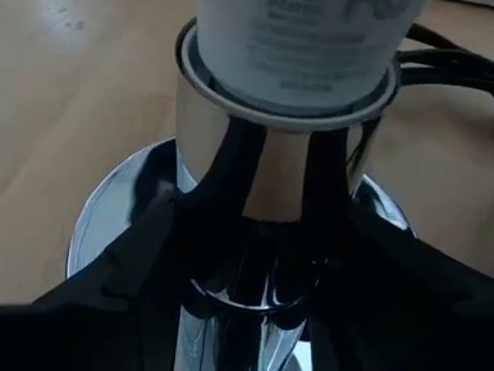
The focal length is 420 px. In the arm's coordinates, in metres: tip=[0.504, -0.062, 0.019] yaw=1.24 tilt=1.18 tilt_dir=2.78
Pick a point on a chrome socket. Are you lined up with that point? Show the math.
Chrome socket: at (280, 205)
Spot straight below the gripper: (247, 261)
Gap right in the image ≈ 0.000 m
Gap up in the image ≈ -0.017 m (measured parallel to the ground, though from here the point appears above the landing spot)
Image right, in the arm's axes = (cos(yaw), sin(yaw)) = (cos(1.24), sin(1.24)) = (0.325, 0.946)
Image up, in the arm's axes = (-sin(yaw), cos(yaw)) = (-0.946, 0.325)
Move = gap right × image right + gap up × image up = 0.000 × (0.325, 0.946) + (-0.017) × (-0.946, 0.325) = (0.016, -0.006) m
Target = tip + move = (0.504, -0.062) + (0.016, -0.006) = (0.520, -0.068) m
Length of the move = √(0.016² + (-0.006)²) = 0.017 m
Lined up (within 0.02 m)? 0.017 < 0.02, so yes
